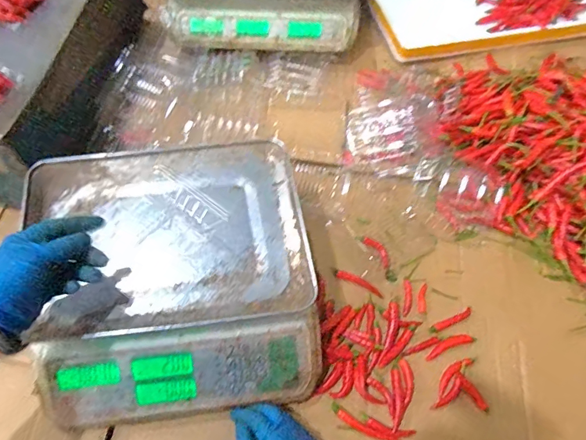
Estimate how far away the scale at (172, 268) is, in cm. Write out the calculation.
Endpoints: (24, 335), (319, 335)
True span ~ 36.3 cm
Span in pixels = 319 - 24 = 295 px
Focal length ~ 420 px
Depth = focal length * true span / span in pixels = 420 * 36.3 / 295 = 51.7 cm
